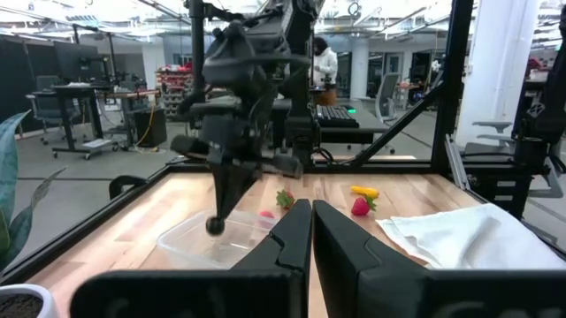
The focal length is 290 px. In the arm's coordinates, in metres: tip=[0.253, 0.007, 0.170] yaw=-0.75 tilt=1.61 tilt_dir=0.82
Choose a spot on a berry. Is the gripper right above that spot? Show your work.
Berry: at (214, 226)
Spot straight below the gripper: below the image
Gap right in the image ≈ -0.115 m
Gap up in the image ≈ 0.272 m
Image right, in the arm's axes = (cos(yaw), sin(yaw)) = (cos(-0.75), sin(-0.75)) = (0.732, -0.682)
Image up, in the arm's axes = (-sin(yaw), cos(yaw)) = (0.682, 0.732)
Move = gap right * image right + gap up * image up = -0.115 * (0.732, -0.682) + 0.272 * (0.682, 0.732) = (0.101, 0.278) m
Target = tip + move = (0.253, 0.007) + (0.101, 0.278) = (0.354, 0.285) m
Distance to move = sqrt(0.101^2 + 0.278^2) = 0.296 m
Lined up (within 0.02 m)? 0.296 >= 0.02, so no
